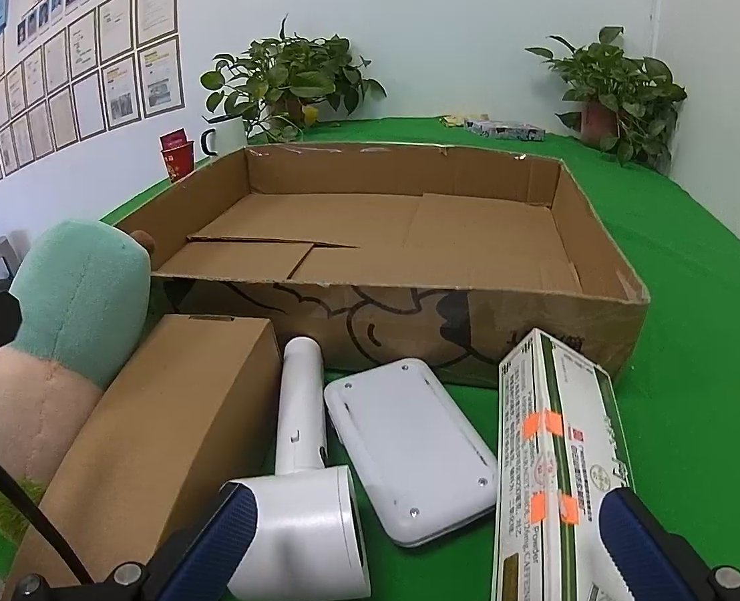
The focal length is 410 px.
Pixel column 103, row 459 has a depth from the camera of 6.2 inches.
Looking through the camera, pixel column 405, row 525 is about 6.4 inches away.
Between pixel column 614, row 522 and pixel column 136, row 565, the distance is 4.5 inches.
